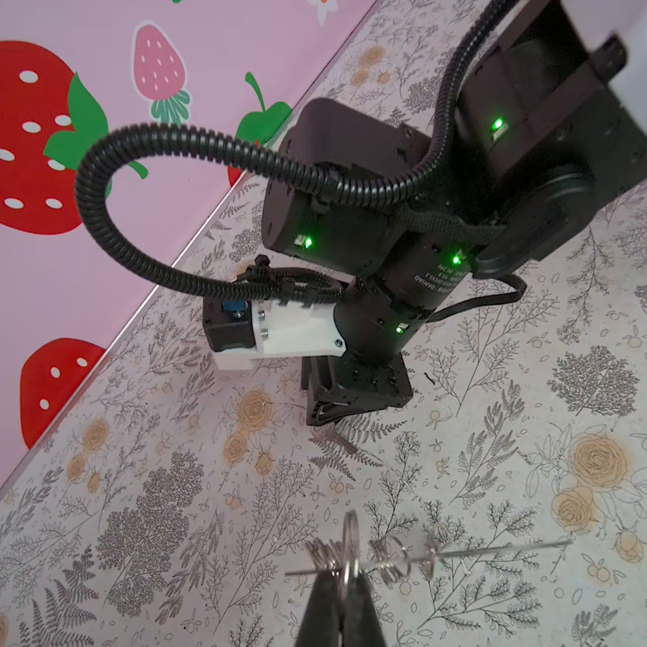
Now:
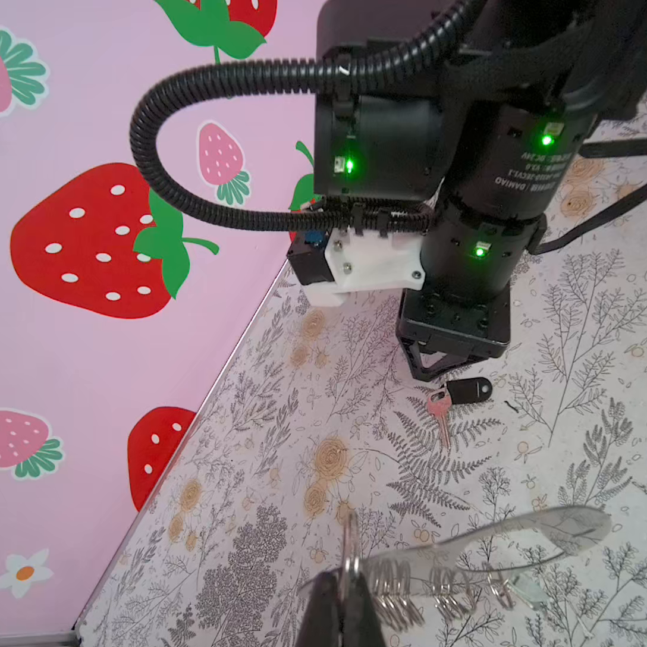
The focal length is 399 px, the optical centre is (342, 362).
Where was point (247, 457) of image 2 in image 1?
[164, 401]
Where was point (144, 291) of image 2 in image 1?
[53, 204]
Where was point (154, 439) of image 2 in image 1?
[54, 372]
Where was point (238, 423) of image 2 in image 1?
[156, 365]
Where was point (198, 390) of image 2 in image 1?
[109, 325]
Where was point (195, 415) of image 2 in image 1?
[105, 352]
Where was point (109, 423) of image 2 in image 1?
out of view
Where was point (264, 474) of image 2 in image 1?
[183, 420]
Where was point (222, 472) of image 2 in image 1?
[134, 414]
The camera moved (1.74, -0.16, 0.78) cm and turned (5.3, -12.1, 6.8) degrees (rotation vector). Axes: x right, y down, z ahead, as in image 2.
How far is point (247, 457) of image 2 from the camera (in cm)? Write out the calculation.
Same point in image 1: (164, 401)
Lens distortion: small, but non-square pixels can throw off triangulation
Estimated depth ~ 49.0 cm
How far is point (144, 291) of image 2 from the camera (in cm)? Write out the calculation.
Same point in image 1: (53, 204)
Lens distortion: small, but non-square pixels can throw off triangulation
Estimated depth ~ 51.6 cm
